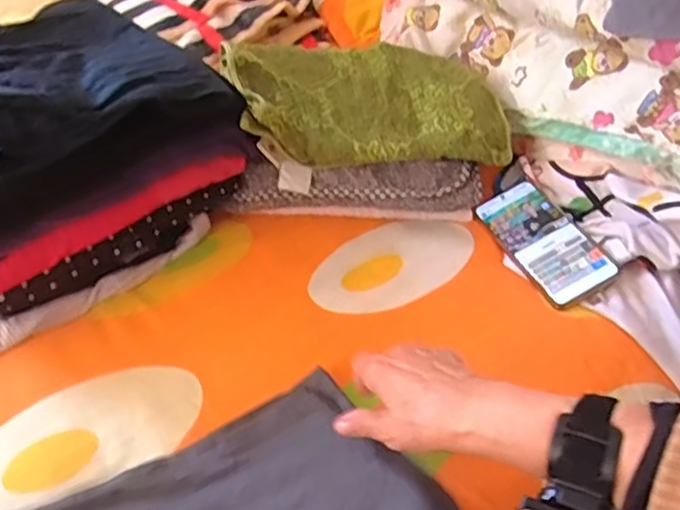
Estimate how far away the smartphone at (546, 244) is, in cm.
71.0
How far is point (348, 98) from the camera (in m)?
0.704
